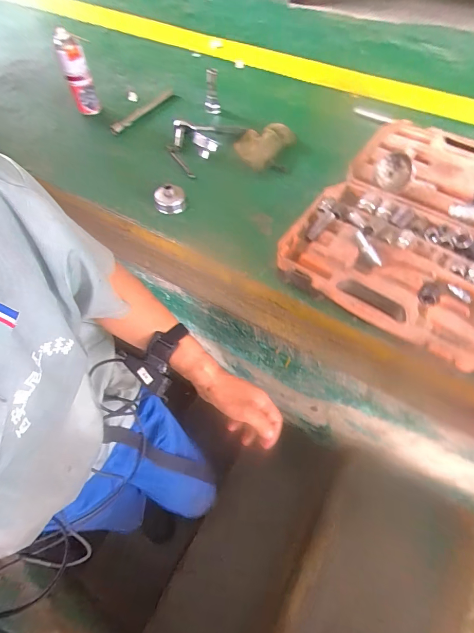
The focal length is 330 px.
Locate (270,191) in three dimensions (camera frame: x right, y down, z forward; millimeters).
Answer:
(80, -296, 776)

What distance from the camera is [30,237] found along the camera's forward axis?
9.29 inches

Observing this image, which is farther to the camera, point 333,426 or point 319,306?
point 333,426

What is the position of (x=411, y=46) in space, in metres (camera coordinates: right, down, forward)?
(0.593, -0.921, 1.120)

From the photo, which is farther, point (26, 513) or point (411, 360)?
point (411, 360)

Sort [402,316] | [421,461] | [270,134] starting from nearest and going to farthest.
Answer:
1. [402,316]
2. [421,461]
3. [270,134]

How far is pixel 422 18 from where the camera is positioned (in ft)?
4.137

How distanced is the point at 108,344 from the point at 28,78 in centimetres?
104.3

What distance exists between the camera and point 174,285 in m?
0.728

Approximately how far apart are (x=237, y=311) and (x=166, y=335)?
0.259 metres

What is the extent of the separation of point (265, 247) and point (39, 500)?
54.3 centimetres

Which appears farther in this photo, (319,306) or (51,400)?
(319,306)

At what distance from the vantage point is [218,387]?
1.460 feet

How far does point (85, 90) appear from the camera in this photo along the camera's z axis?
88.7 centimetres

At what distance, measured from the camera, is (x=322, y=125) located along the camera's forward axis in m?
0.901

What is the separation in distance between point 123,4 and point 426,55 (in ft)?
4.045

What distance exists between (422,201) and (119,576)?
4.817 feet

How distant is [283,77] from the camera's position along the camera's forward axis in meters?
1.043

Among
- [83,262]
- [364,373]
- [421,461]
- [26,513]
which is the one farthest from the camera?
[421,461]

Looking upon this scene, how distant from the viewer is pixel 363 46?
3.754 ft

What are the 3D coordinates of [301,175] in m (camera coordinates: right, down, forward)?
(0.153, -0.335, 0.780)

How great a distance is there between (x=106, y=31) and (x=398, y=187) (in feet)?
4.101

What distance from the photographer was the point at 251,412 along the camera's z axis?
0.432 meters
